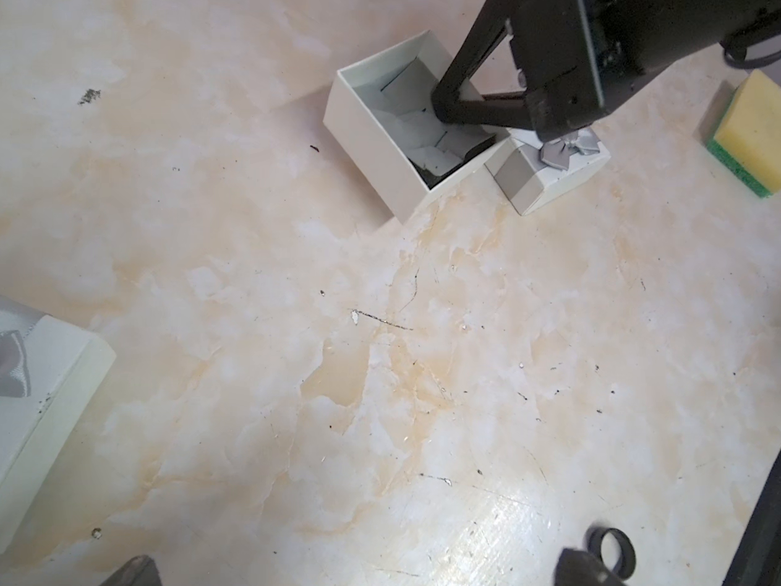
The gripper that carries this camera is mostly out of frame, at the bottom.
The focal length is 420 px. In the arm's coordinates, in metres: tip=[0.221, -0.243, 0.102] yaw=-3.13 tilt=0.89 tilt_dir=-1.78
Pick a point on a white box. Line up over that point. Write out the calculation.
White box: at (350, 120)
Going straight down, the gripper lands at: (298, 555)
Error right in the image: about 0.013 m
Error up in the image: about 0.198 m
Image right, in the arm's axes = (cos(yaw), sin(yaw)) = (cos(-3.13), sin(-3.13)) = (-1.000, -0.012)
Image up, in the arm's axes = (-sin(yaw), cos(yaw)) = (0.012, -1.000)
Move = error right * image right + error up * image up = 0.013 * (-1.000, -0.012) + 0.198 * (0.012, -1.000) = (-0.011, -0.198) m
New position = tip + move = (0.221, -0.243) + (-0.011, -0.198) = (0.210, -0.441) m
Length of the move = sqrt((-0.011)^2 + (-0.198)^2) = 0.198 m
Already lined up (within 0.02 m)? 0.198 >= 0.02, so no
